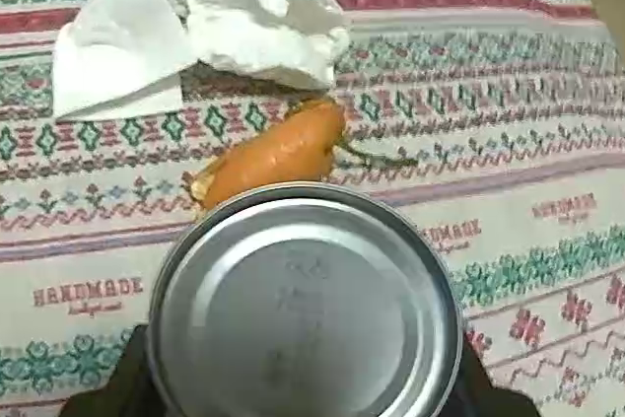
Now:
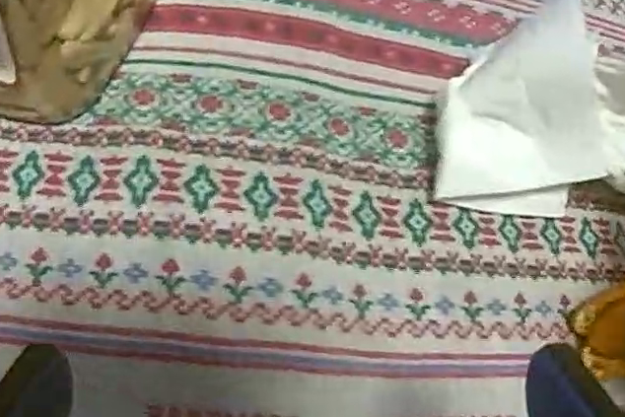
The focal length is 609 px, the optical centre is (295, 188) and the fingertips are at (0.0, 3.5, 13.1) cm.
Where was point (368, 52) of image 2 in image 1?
[16, 24]
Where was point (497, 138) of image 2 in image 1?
[103, 59]
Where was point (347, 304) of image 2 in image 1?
out of view
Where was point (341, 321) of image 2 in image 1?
out of view
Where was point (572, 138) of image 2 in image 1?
[155, 40]
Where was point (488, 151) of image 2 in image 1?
[93, 71]
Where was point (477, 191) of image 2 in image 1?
[86, 104]
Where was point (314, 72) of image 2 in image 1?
out of view
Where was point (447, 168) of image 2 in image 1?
[56, 92]
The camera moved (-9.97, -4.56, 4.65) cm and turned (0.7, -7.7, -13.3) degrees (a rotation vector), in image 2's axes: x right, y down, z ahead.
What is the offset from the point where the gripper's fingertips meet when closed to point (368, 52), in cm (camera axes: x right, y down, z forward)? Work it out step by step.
In image 1: (16, 24)
Lens distortion: too large to triangulate
Estimated depth ~ 21.7 cm
Right of the camera ~ 2.6 cm
Down from the camera ~ -5.0 cm
Offset = (right, down, depth) - fingertips = (2.6, -5.0, 21.7) - (0.0, 3.5, 13.1) = (2.6, -8.5, 8.6) cm
Would closing now pinch that exact spot? no
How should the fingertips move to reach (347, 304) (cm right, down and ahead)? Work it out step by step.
In image 1: out of view, so can't triangulate
Estimated depth ~ 17.1 cm
Right of the camera = (x - centre x) * depth / focal length = (347 - 295) * 17.1 / 609 = 1.5 cm
Down from the camera = (y - centre y) * depth / focal length = (304 - 188) * 17.1 / 609 = 3.3 cm
Offset = (right, down, depth) - fingertips = (1.5, 3.3, 17.1) - (0.0, 3.5, 13.1) = (1.5, -0.2, 4.0) cm
Would closing now pinch that exact spot? no
